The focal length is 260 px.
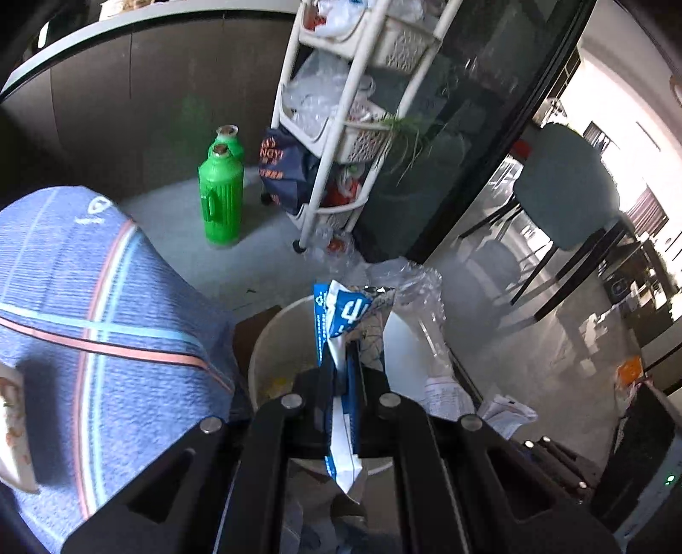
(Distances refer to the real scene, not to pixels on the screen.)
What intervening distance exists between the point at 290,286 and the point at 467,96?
74.3 centimetres

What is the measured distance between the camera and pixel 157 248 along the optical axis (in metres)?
0.736

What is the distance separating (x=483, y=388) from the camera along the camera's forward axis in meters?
0.890

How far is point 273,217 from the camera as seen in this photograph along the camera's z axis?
38.06 inches

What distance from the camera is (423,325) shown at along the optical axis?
0.619 metres

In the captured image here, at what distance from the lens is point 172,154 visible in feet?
2.498

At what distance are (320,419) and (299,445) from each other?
0.039ft

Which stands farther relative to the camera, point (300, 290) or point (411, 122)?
point (300, 290)

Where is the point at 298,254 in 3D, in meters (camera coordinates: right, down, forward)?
(-0.151, -0.099, 0.901)

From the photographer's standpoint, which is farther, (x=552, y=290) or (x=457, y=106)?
(x=552, y=290)

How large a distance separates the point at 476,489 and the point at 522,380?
1301 mm

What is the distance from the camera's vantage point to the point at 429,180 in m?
0.647

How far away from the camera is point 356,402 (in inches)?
3.21

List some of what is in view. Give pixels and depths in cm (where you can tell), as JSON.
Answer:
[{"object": "open white bin", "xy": [273, 354], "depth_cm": 27.2}, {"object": "blue-and-white snack bag", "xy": [341, 307], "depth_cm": 10.8}, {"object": "blue striped cloth", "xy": [85, 320]}, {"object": "white wrapper", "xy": [13, 426]}, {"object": "white shelf cart", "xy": [341, 128], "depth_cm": 53.3}]

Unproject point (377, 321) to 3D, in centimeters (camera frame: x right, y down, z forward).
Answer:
(1.9, 2.0, 13.3)

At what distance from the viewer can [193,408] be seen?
0.113m

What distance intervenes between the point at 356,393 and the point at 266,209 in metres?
1.001

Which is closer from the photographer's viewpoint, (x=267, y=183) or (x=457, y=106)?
(x=457, y=106)
